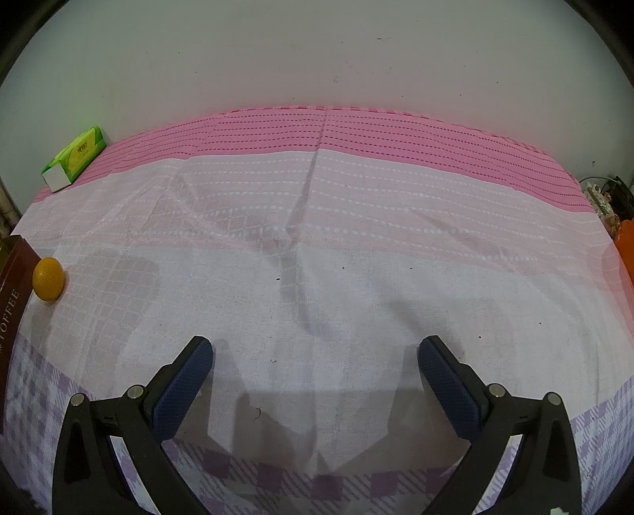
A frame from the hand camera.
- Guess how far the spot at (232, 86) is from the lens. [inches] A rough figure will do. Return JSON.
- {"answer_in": 11}
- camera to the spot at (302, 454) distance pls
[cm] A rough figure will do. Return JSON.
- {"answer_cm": 8}
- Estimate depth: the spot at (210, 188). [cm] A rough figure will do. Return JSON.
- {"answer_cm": 19}
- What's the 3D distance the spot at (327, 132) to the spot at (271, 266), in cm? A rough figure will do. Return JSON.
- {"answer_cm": 19}
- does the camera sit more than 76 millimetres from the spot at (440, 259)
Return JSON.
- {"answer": true}
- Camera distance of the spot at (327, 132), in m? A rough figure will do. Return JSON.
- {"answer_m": 0.25}
